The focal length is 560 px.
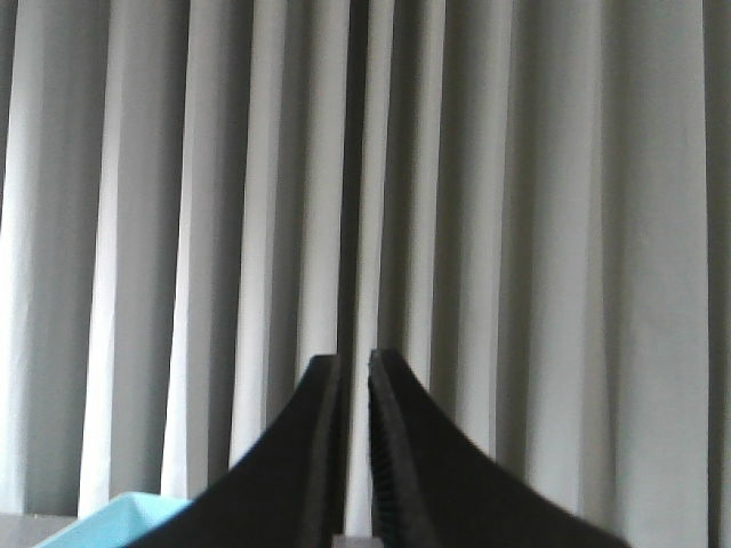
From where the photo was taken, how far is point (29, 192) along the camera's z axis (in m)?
0.799

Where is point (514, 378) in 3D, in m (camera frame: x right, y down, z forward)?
(0.204, 0.179, 0.774)

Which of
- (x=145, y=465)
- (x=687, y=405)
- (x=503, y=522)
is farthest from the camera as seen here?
(x=145, y=465)

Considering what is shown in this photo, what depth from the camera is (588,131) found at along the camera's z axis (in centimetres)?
72.4

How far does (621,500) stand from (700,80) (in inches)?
21.63

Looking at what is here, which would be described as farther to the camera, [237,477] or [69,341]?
[69,341]

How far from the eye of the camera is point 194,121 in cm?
78.2

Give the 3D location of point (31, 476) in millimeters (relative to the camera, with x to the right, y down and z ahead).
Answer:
(-487, 332, 820)

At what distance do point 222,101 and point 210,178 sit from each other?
0.113m

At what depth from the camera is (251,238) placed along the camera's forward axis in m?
0.786

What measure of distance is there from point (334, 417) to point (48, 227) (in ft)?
2.804

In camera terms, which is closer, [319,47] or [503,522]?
[503,522]

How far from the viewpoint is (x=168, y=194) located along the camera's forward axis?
0.825 meters

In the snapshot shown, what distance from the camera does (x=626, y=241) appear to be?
0.739 m

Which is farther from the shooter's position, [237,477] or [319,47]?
[319,47]

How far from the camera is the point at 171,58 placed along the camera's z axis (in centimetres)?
82.1

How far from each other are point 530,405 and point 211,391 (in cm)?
44.7

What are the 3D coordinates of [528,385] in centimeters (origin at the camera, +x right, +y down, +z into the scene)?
(21.9, 18.5, 76.1)

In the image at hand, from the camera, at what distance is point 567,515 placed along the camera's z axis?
6.3cm

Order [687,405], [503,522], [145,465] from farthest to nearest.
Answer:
1. [145,465]
2. [687,405]
3. [503,522]

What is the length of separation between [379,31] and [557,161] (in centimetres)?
29.3

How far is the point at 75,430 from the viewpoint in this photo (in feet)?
2.770

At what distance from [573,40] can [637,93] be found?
109mm
